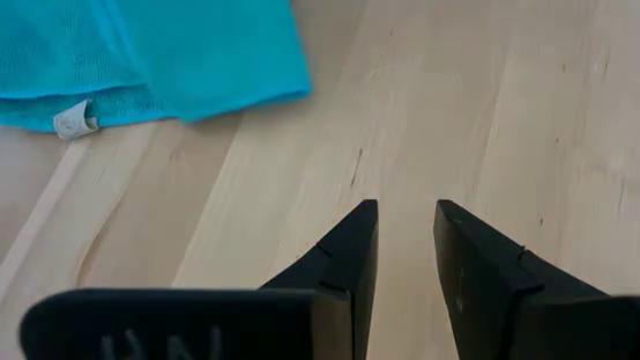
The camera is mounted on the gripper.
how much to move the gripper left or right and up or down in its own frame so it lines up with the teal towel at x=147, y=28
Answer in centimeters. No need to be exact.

The gripper should go 15 centimeters to the left and 5 centimeters up.

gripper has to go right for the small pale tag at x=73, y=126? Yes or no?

no

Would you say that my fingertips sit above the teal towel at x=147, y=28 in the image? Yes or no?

No.

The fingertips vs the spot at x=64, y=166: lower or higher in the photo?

The fingertips are lower in the photo.

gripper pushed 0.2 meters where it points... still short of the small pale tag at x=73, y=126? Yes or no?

no

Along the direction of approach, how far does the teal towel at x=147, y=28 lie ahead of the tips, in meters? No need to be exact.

0.14 meters forward.

